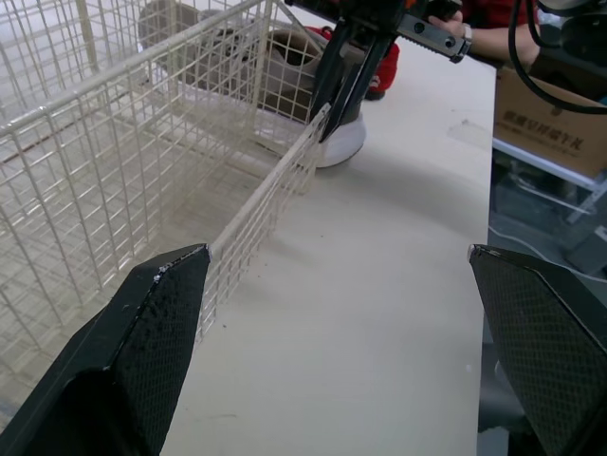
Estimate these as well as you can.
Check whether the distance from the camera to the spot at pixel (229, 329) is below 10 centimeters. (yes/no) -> no
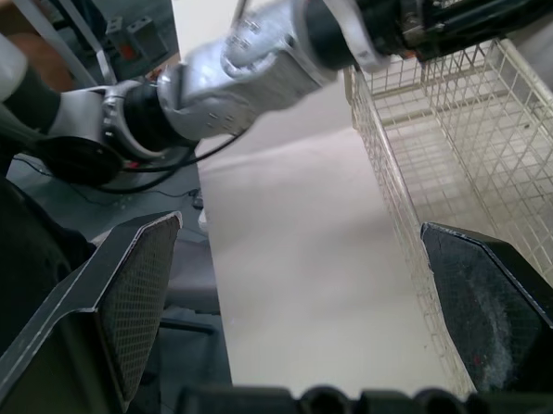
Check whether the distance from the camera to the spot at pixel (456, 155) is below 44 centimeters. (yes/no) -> yes
